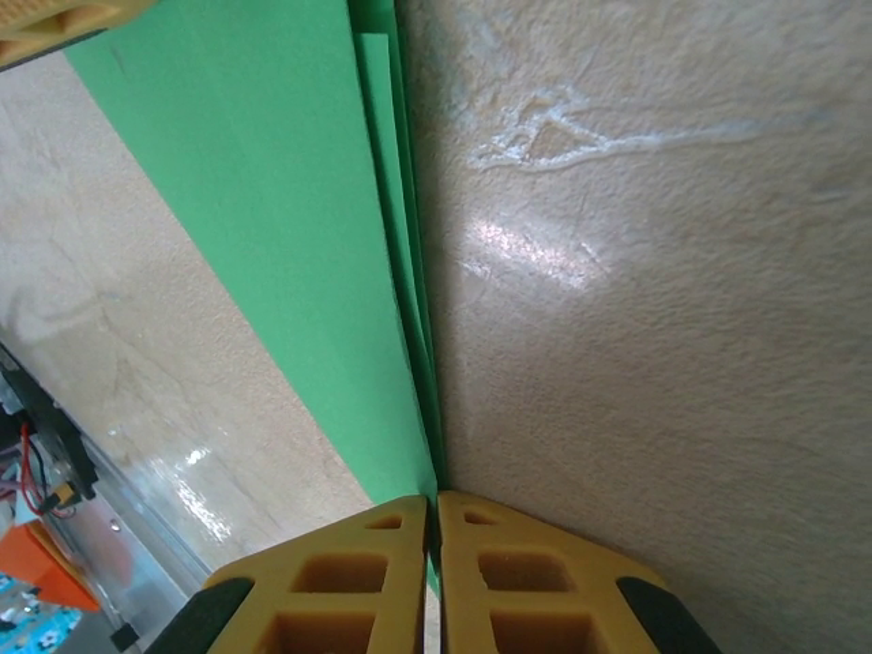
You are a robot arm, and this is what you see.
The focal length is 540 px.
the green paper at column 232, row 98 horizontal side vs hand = left
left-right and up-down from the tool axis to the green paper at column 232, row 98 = 3.0 cm left, then 6.7 cm up
